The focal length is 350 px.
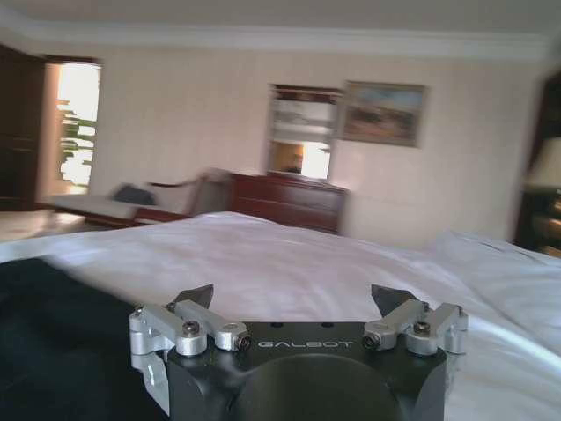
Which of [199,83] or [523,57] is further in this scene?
[199,83]

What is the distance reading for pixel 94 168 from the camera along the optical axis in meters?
4.317

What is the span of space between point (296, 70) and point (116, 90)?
2.247 metres

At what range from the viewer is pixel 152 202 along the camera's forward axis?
387.1 centimetres

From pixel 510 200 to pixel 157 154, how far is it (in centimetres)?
378.5

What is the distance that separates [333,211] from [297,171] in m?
0.731

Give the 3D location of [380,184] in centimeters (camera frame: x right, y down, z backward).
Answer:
(102.2, -26.4, -353.0)

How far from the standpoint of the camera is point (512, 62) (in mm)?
3216

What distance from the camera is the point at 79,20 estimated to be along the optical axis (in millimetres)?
4078

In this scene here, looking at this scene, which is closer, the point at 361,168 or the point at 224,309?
the point at 224,309

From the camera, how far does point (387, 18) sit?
3171 mm

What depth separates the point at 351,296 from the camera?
70.5cm

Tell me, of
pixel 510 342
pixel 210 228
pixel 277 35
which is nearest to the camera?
pixel 510 342

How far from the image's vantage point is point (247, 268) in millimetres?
797

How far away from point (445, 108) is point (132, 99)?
3.513 metres

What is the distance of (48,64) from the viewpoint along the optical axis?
442.3 cm

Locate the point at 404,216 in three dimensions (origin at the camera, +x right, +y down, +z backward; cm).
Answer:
(124.9, 5.9, -348.3)

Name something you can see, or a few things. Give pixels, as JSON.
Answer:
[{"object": "dark cloth", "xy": [52, 334]}]
